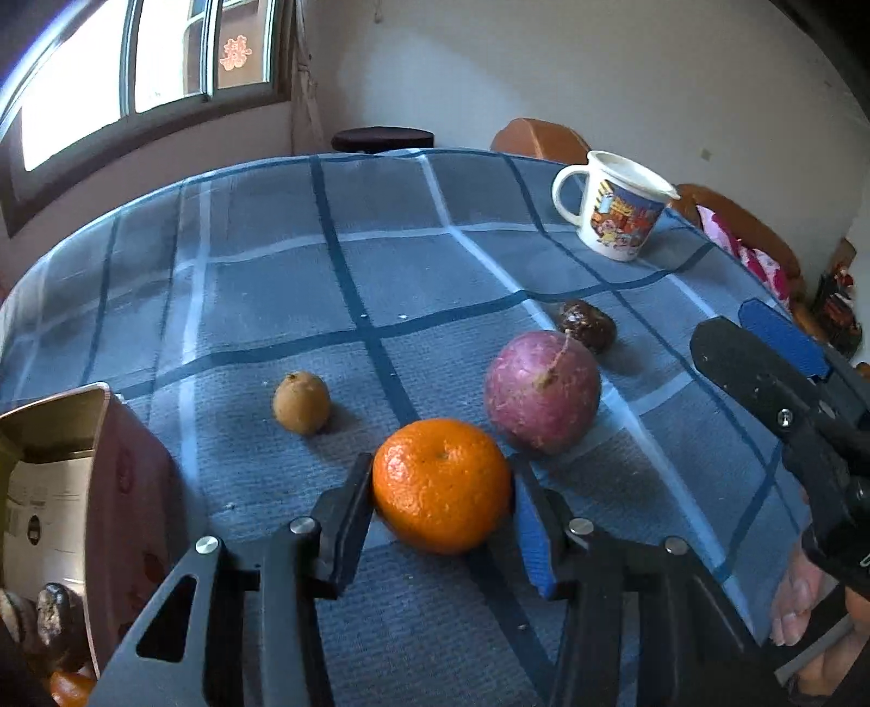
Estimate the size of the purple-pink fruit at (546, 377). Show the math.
Actual span ≈ 4.5 cm
Opposite edges: (523, 443), (563, 333)
Apparent span = √((563 - 523)² + (443 - 333)²) = 117 px
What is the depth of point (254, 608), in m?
0.08
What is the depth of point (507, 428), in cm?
12.3
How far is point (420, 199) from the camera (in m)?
0.27
